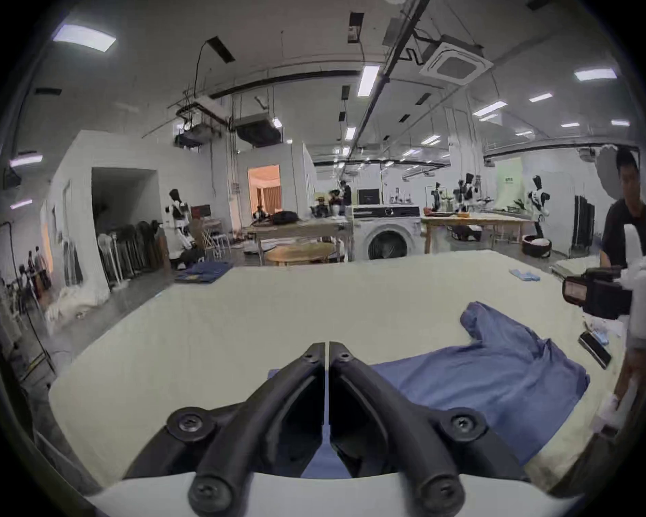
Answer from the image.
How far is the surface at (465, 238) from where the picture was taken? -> 3.54 m
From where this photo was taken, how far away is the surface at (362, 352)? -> 0.38 m
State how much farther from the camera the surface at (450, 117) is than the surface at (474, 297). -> 4.07 m
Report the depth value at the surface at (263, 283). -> 0.81 m
